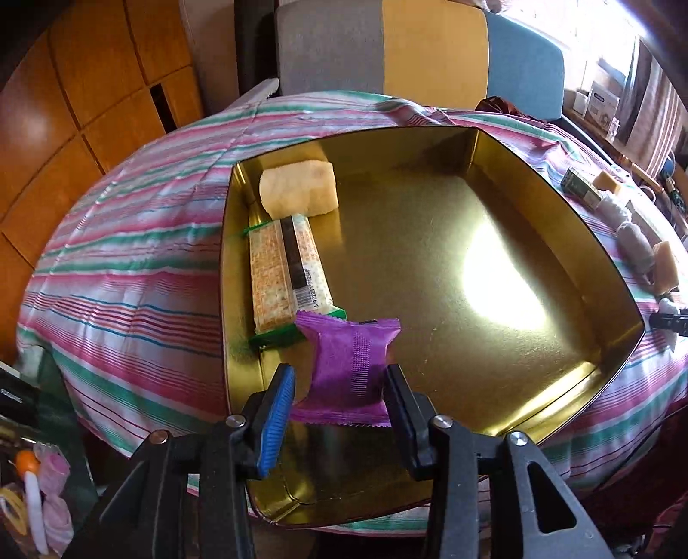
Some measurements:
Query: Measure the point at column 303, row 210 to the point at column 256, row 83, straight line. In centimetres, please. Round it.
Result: 98 centimeters
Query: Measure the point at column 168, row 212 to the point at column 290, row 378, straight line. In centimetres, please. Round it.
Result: 29 centimeters
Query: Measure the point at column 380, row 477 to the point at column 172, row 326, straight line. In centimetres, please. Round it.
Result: 19 centimeters
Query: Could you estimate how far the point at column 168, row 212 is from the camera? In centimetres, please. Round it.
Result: 27 centimeters
